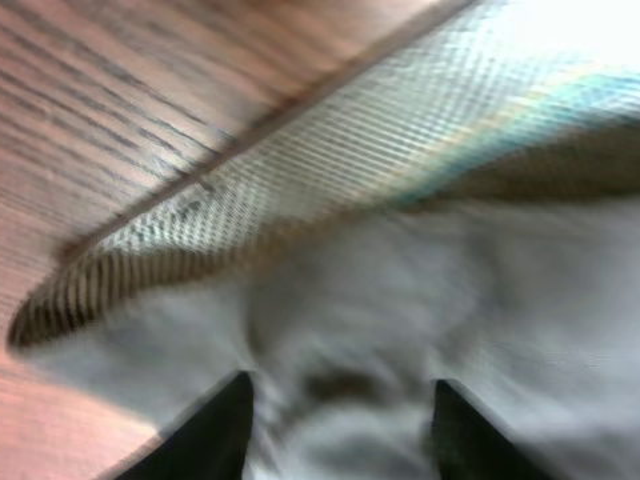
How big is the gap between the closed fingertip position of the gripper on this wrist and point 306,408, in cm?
4.8

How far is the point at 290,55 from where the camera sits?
0.07 meters

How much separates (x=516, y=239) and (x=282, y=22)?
66mm

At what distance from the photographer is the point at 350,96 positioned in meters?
0.08

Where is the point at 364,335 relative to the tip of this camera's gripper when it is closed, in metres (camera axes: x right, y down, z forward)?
(0.007, -0.009, 0.020)

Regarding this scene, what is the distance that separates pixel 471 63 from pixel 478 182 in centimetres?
2.4

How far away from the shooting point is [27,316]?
0.11 m

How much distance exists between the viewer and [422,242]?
0.10 m

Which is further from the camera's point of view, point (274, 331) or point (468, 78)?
point (274, 331)

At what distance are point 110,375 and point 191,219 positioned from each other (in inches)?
2.45

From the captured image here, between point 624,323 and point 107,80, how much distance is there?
0.13m

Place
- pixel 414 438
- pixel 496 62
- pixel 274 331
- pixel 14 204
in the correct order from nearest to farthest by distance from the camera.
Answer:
pixel 496 62 → pixel 14 204 → pixel 274 331 → pixel 414 438

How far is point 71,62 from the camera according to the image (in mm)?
75

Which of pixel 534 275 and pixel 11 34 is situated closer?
pixel 11 34

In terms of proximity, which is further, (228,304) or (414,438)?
(414,438)

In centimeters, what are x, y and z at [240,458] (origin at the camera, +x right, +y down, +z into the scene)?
(-1.6, 4.4, 8.9)

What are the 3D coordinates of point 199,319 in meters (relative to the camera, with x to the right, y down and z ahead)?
(-0.031, 0.020, 0.113)

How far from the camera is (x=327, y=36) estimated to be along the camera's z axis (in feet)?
0.23

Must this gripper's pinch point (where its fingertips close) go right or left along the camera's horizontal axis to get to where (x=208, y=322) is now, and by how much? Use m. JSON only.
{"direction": "left", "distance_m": 0.033}

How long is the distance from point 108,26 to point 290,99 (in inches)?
1.22

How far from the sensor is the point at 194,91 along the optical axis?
0.255ft

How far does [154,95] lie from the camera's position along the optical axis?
3.08 inches

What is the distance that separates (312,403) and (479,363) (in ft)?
0.17

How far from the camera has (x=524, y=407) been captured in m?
0.14

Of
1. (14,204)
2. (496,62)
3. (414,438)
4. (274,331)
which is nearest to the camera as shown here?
(496,62)

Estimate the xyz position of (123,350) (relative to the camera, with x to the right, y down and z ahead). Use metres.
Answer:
(-0.053, 0.030, 0.119)

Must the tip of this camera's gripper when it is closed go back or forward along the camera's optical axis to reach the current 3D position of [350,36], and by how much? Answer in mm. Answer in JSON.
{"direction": "back", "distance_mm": 24}
